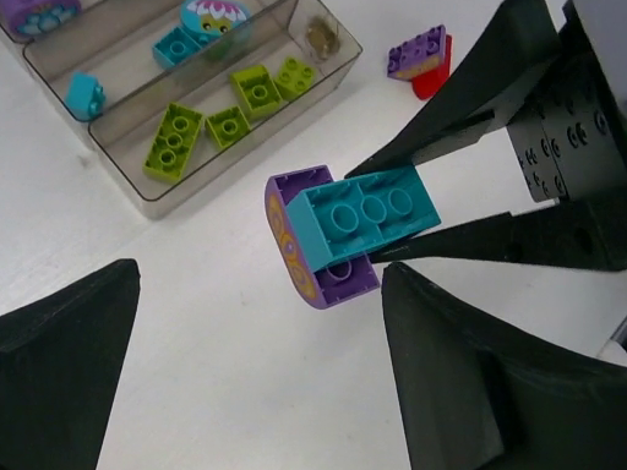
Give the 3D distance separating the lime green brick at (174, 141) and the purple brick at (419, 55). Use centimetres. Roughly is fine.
24

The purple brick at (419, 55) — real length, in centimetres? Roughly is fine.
6

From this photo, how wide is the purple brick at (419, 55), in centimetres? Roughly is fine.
3

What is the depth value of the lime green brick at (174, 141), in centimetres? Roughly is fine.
41

